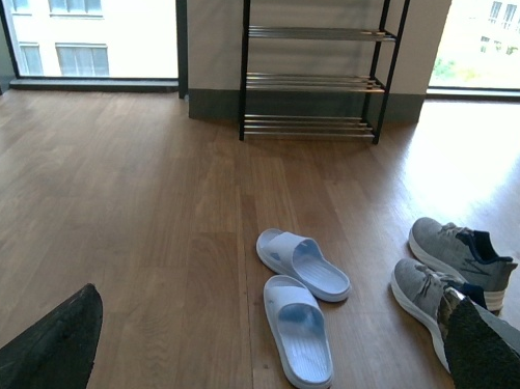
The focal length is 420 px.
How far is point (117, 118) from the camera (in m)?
1.645
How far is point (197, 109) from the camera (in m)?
1.594
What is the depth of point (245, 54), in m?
1.336
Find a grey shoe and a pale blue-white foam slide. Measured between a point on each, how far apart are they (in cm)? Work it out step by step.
Grey shoe: pixel (461, 252), depth ≈ 80.6 cm
Pale blue-white foam slide: pixel (293, 255), depth ≈ 83.0 cm
Difference in the image plane ≈ 32.7 cm
Depth difference = 83.0 − 80.6 = 2.4 cm
Total distance = √(difference in the image plane² + depth difference²) = √(32.7² + 2.4²) = 32.8 cm
